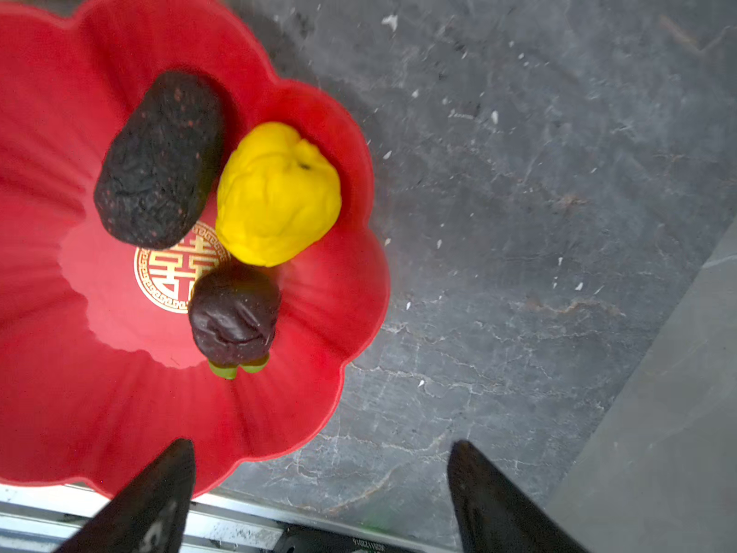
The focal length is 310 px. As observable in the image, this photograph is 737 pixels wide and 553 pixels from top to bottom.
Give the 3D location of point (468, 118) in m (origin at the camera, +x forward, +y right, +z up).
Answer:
(0.265, 0.078, 0.119)

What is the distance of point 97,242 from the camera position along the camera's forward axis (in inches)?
6.59

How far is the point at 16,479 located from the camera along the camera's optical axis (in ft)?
0.446

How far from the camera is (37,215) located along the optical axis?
0.146m

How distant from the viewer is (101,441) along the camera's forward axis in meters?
0.164

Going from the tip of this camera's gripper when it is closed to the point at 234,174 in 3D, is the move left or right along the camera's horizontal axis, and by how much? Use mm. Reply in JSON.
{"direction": "left", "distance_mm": 51}

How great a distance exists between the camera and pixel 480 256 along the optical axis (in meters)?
0.306

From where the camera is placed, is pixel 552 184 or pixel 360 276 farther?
pixel 552 184

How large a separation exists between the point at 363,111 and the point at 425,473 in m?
0.338

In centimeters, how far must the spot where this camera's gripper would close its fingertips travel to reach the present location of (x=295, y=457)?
20.7

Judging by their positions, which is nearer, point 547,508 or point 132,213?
point 132,213

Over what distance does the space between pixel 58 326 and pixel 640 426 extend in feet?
2.191

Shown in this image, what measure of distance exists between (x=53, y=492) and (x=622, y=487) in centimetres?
63.7

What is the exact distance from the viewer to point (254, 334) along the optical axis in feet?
0.569

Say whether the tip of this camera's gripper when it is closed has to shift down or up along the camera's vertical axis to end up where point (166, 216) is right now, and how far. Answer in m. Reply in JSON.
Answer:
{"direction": "up", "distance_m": 0.078}

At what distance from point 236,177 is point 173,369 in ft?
0.470

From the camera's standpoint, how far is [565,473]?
46.5cm

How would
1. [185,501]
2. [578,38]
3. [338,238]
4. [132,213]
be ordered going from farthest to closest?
[578,38], [338,238], [132,213], [185,501]

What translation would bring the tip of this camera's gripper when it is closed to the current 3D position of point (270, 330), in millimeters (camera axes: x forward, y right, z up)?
(90, -46, 20)

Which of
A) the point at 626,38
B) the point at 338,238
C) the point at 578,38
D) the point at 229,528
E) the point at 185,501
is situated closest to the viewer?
the point at 185,501

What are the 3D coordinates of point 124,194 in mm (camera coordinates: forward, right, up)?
(129, -114, 36)

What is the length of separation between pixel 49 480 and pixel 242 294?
0.456 feet

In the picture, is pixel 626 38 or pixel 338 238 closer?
pixel 338 238

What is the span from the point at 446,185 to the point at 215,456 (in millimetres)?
256

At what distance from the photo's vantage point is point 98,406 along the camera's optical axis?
0.171 meters

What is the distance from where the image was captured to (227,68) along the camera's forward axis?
0.484ft

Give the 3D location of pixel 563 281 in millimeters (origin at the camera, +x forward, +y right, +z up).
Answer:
(365, 203, -5)
